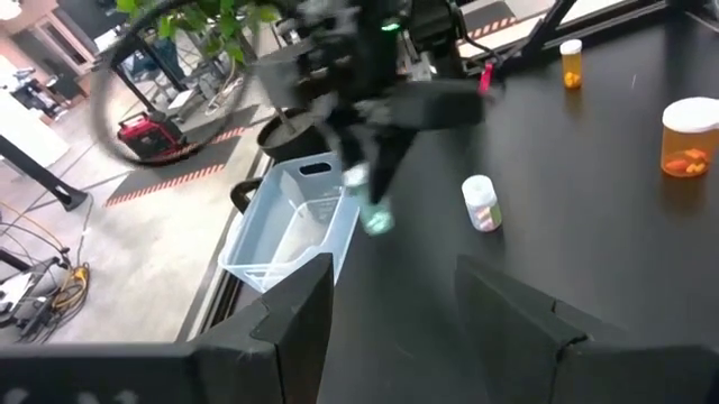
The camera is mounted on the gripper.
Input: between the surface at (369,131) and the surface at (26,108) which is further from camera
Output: The surface at (26,108).
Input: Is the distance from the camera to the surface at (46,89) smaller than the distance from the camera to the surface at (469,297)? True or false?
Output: False.
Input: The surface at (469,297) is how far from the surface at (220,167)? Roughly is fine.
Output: 3.0m.
